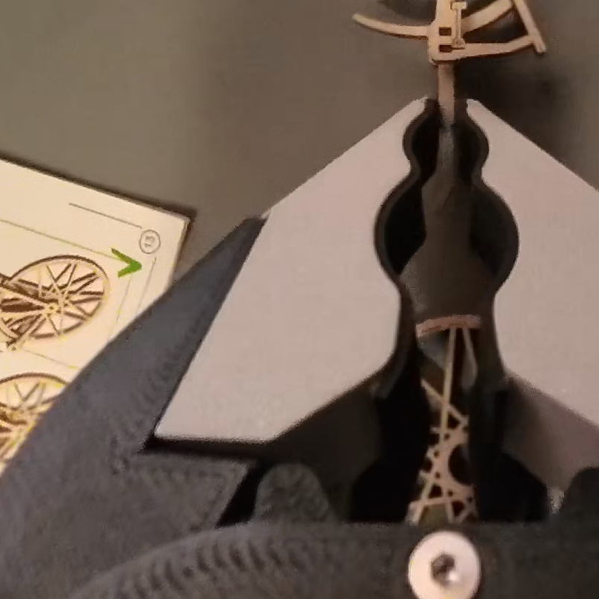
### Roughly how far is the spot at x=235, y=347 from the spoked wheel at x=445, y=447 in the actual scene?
About 8.3 centimeters.

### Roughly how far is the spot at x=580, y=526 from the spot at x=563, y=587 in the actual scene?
About 0.6 centimeters.

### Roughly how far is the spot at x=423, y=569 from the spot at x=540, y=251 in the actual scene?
About 4.7 centimeters.

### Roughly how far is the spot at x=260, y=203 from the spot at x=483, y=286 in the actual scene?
About 6.3 centimeters.

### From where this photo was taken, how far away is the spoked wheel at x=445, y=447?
About 14.7 centimeters.

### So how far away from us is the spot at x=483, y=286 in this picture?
About 14.3 centimeters.

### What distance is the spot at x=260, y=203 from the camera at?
About 16.4 centimeters.

